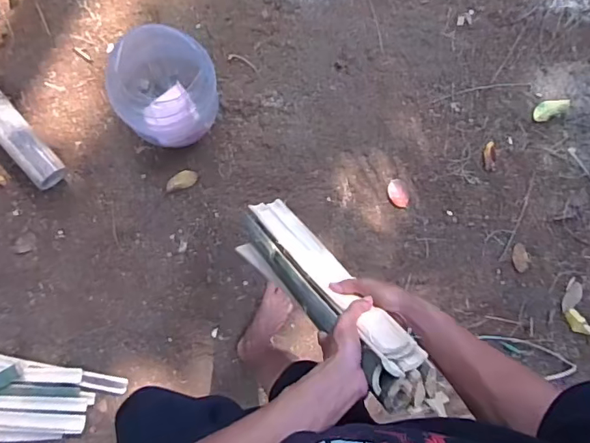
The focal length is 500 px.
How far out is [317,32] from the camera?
143.4 centimetres

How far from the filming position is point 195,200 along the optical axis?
55.44 inches

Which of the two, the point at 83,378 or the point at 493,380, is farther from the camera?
the point at 83,378

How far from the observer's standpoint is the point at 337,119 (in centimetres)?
145.0

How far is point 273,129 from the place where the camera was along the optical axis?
143.4 centimetres

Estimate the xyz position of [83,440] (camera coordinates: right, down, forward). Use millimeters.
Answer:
(-583, 604, 1380)

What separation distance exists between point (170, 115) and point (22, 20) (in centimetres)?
59.3

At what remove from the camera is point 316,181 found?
1.436 metres

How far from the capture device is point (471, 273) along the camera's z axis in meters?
1.477

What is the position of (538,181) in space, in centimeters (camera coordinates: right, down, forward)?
(73.5, -12.1, 150.8)

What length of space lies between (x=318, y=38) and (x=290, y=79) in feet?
0.482

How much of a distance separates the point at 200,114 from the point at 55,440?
981 mm

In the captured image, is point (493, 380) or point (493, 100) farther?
point (493, 100)

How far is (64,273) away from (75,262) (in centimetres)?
4.1

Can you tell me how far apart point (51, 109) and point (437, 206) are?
1131 mm

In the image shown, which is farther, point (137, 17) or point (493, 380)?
point (137, 17)

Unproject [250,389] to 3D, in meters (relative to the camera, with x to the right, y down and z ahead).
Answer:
(-0.125, 0.470, 1.403)

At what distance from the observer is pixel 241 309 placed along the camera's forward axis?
141.9 cm

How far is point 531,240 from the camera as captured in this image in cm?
150.2

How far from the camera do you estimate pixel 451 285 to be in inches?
57.69

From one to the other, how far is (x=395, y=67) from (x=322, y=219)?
49.6 cm
